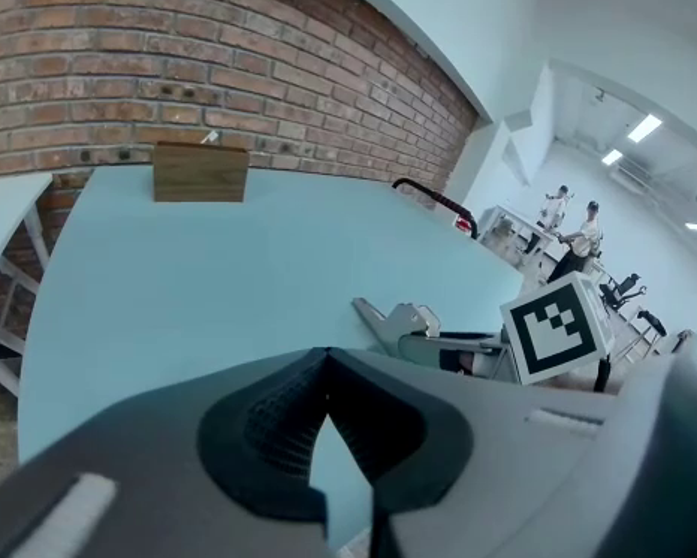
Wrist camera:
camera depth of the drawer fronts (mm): No drawer fronts visible
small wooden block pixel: column 201, row 172
